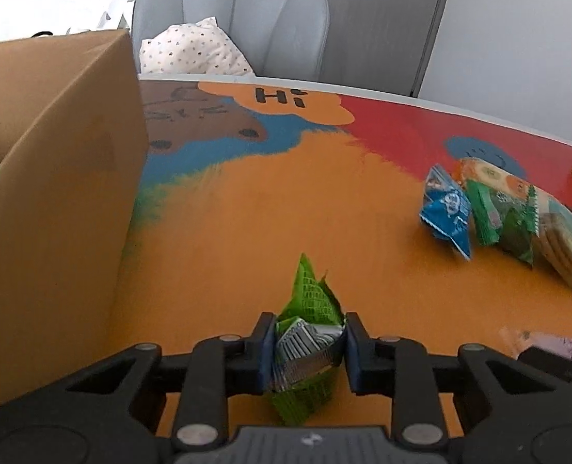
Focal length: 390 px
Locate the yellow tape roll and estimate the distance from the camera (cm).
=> No yellow tape roll in view, so I can't say.
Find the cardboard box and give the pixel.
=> (31, 205)
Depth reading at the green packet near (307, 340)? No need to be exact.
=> Around 12 cm.
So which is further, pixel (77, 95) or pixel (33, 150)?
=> Pixel (77, 95) is the farther one.
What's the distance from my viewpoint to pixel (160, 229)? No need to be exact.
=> Approximately 21 cm.
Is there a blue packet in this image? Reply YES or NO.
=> YES.
